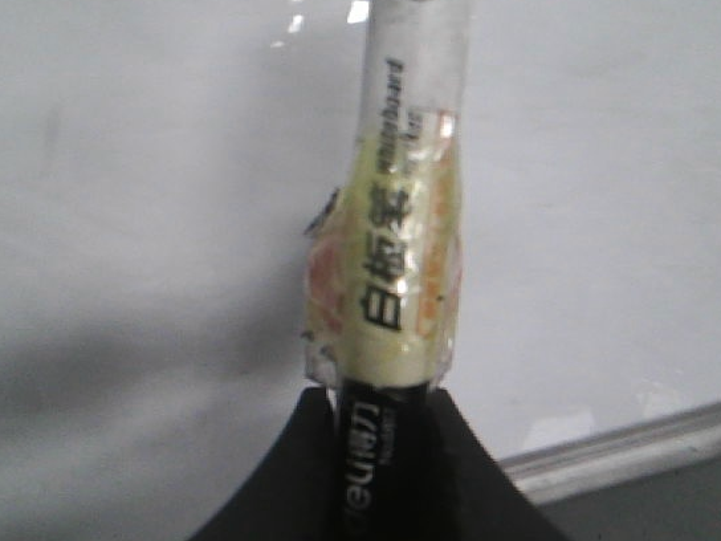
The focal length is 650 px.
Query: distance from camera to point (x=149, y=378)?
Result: 169 millimeters
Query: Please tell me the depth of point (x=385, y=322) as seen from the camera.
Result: 90 millimeters
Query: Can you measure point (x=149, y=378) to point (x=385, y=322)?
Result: 99 millimeters
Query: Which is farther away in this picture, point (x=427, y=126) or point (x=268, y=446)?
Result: point (x=268, y=446)
